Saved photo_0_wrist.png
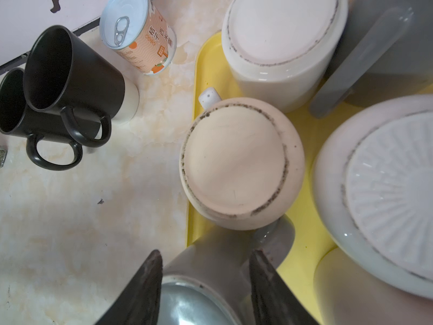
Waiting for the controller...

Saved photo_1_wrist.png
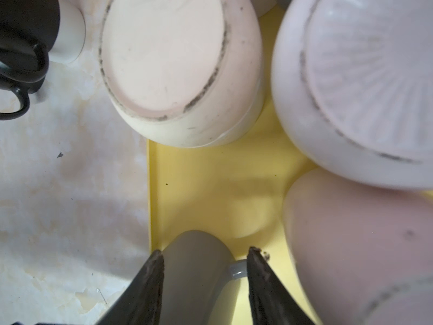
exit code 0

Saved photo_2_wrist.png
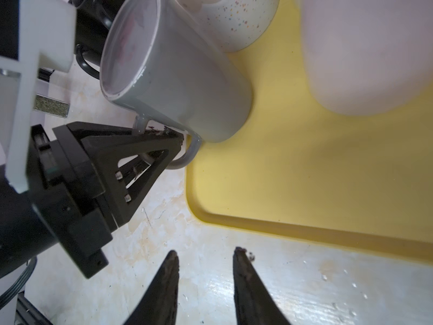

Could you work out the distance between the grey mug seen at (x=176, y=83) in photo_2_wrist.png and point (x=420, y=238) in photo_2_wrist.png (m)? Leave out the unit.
0.183
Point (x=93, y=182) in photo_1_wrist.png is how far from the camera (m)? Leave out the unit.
0.225
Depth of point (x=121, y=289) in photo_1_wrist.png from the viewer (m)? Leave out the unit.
0.229
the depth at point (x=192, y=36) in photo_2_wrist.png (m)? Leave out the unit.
0.116
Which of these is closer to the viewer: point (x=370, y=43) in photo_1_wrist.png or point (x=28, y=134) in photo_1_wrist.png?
point (x=370, y=43) in photo_1_wrist.png
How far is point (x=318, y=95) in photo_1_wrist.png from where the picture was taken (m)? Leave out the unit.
0.068
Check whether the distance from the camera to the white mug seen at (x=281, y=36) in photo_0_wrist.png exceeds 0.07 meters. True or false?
True.
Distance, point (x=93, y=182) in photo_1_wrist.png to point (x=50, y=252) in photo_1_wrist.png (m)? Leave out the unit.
0.145
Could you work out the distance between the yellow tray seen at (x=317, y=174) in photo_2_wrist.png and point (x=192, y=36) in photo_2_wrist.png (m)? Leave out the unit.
0.139
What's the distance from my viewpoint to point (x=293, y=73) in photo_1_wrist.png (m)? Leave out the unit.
0.070
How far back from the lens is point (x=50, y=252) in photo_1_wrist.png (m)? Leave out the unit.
0.265
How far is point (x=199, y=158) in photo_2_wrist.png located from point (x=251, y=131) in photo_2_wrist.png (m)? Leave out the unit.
0.072
